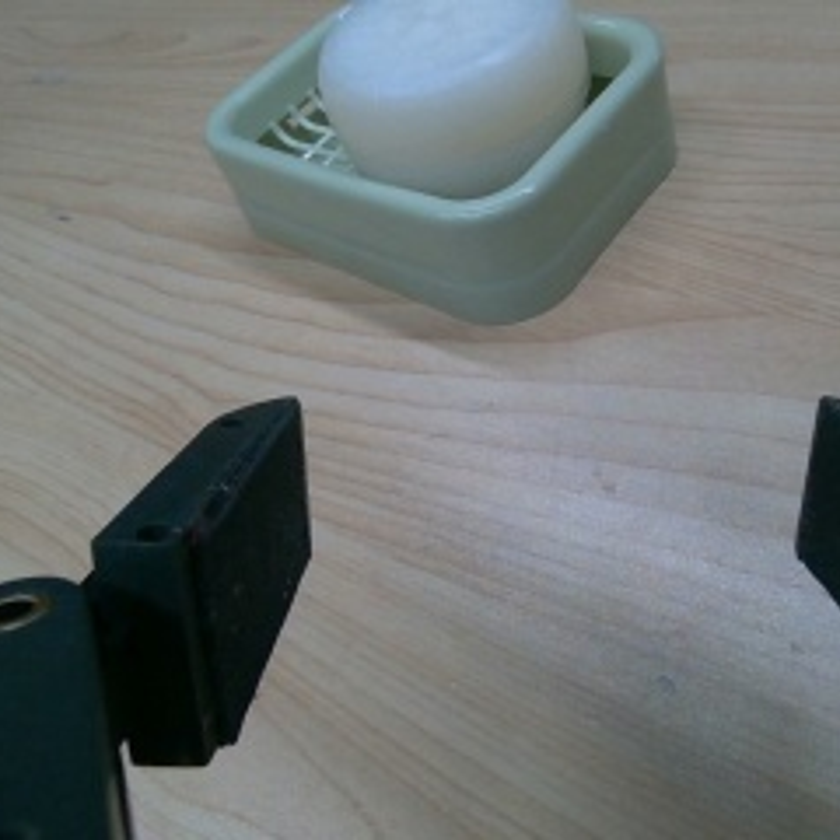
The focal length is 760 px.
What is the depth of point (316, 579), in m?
0.163
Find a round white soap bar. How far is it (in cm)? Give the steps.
Location: (453, 78)
Edges: (323, 99), (582, 99)
Size in the image = 582 - 323 = 259 px
True size ≈ 6.2 cm
Distance from the camera = focal length · true size / size in the image = 760 · 6.2 / 259 = 18.2 cm
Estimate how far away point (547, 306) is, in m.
0.189
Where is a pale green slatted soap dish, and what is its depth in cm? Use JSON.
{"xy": [491, 253], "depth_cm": 17.4}
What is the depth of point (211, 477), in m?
0.077
